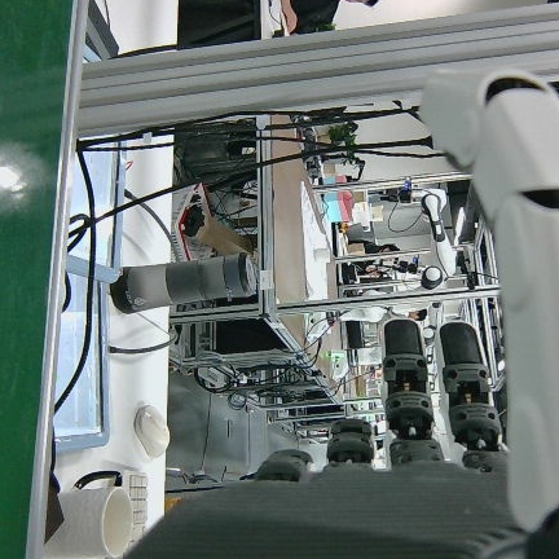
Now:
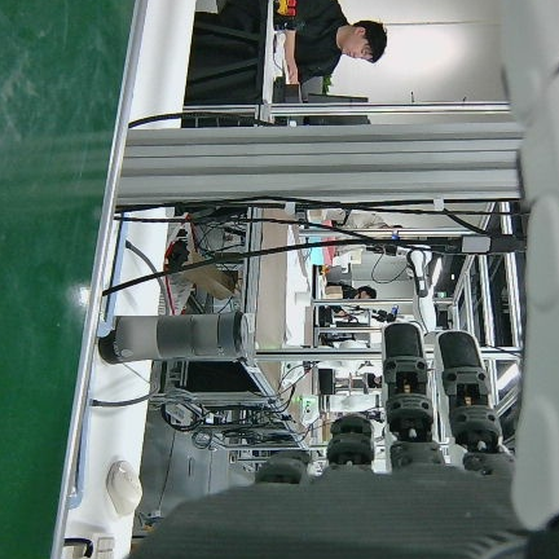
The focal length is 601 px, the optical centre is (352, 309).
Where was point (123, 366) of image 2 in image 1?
[139, 316]
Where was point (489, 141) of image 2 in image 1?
[449, 34]
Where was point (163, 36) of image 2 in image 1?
out of view
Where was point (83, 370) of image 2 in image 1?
[56, 261]
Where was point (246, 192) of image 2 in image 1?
[216, 109]
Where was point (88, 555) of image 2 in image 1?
[118, 485]
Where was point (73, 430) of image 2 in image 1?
[50, 313]
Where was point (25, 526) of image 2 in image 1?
[7, 387]
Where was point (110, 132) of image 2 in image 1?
[63, 42]
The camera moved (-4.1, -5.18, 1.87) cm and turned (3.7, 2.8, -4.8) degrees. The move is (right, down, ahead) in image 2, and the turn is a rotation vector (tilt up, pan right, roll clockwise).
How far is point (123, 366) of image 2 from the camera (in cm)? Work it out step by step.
Same point in image 1: (139, 316)
Lens distortion: small
With the camera's turn undone = (139, 316) rotated by (-3.7, -2.8, 4.8) degrees = (103, 336)
Disparity in y = 336 − 366 = -30 px
Pixels from centre = 336 − 309 = 27 px
Depth = (focal length × move down − pixels from centre × move ahead) / disparity = (601 × (-5.18) − 27 × 1.87) / (-30) = (-3113.18 − 50.49) / (-30) = -3163.67 / (-30) = 105.5 cm
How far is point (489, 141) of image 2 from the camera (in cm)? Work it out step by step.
Same point in image 1: (449, 34)
Lens distortion: small
With the camera's turn undone = (449, 34) rotated by (-3.7, -2.8, 4.8) degrees = (437, 89)
Disparity in x = 437 − 489 = -52 px
Pixels from centre = 437 − 352 = 85 px
Depth = (focal length × move right − pixels from centre × move ahead) / disparity = (601 × (-4.1) − 85 × 1.87) / (-52) = (-2464.1 − 158.95) / (-52) = -2623.05 / (-52) = 50.4 cm
